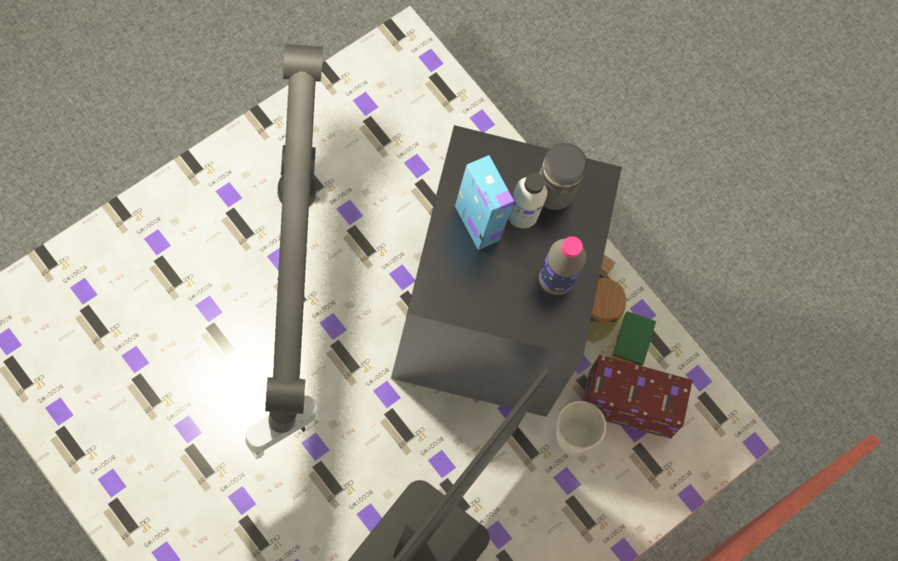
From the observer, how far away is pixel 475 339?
8.579 ft

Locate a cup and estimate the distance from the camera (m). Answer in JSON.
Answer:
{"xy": [580, 427], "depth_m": 2.914}

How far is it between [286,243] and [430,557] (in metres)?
0.647

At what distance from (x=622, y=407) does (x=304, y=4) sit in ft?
4.748

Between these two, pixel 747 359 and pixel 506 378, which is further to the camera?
pixel 747 359

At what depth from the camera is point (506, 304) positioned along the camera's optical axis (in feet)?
8.525

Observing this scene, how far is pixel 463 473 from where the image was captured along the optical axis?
2438 mm

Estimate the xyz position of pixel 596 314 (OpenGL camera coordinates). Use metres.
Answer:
(0.255, -0.059, -2.863)

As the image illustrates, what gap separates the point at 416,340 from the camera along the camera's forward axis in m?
2.686

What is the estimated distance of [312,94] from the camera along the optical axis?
98.67 inches

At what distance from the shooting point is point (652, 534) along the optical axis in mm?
2867

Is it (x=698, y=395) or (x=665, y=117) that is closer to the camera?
(x=698, y=395)

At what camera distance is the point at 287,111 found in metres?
2.506

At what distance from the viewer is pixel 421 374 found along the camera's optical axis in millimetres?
2847

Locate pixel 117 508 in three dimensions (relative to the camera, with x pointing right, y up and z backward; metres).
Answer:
(-0.557, -0.382, -2.785)

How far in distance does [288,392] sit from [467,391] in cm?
49.5

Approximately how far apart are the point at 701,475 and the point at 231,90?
1460 millimetres

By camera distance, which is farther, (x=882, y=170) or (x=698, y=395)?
(x=882, y=170)
